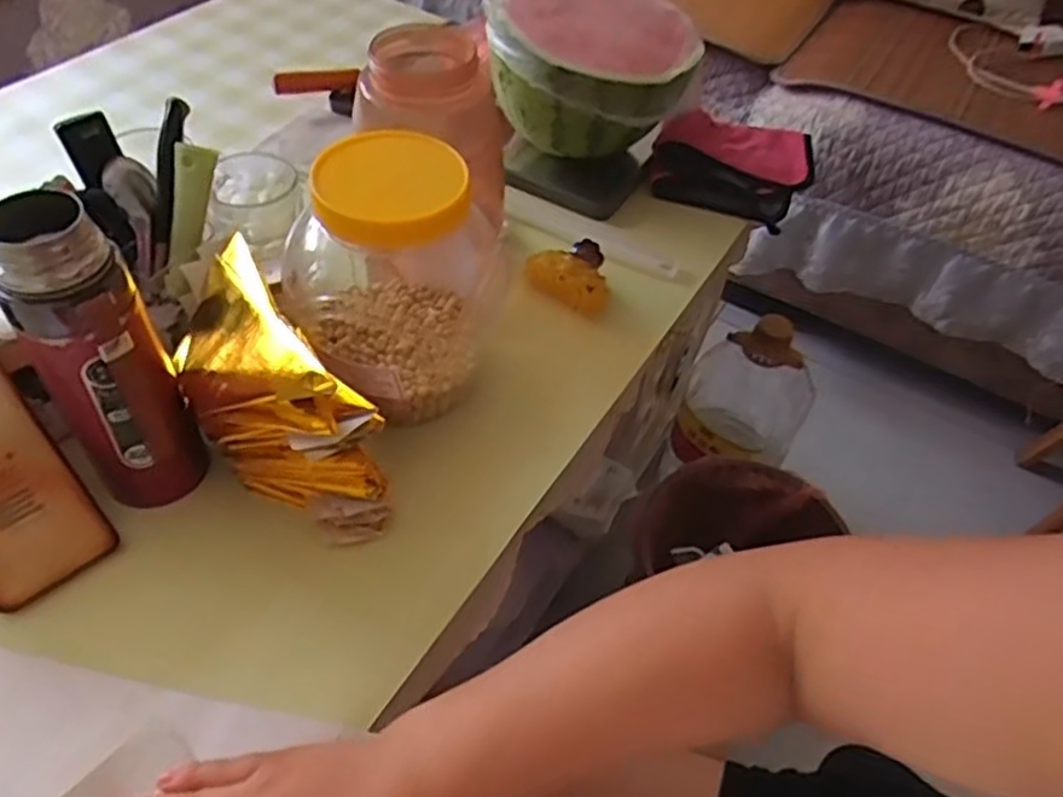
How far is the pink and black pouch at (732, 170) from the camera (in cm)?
81.7
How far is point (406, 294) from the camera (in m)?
0.47
